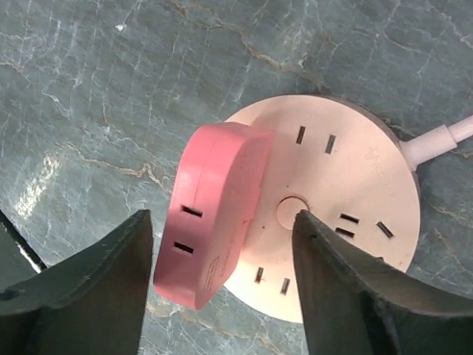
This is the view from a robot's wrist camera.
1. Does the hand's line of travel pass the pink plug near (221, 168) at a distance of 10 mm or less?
No
